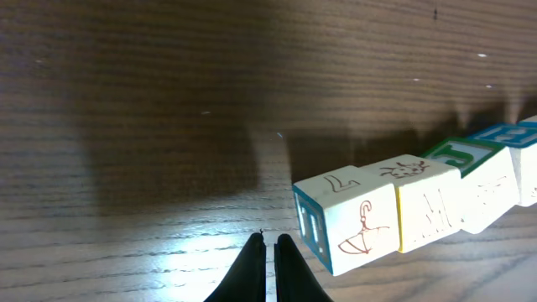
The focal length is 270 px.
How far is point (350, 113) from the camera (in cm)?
12.5
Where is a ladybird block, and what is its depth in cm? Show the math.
Position in the image: (480, 158)
Edge pixels: (457, 138), (500, 216)
Apparent span = √((500 - 457)² + (216 - 138)²) = 89 px
Real span ≈ 4.0 cm
Depth = focal length × real span / apparent span = 270 × 4.0 / 89 = 12.1 cm
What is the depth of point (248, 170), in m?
0.12
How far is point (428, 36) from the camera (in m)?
0.13
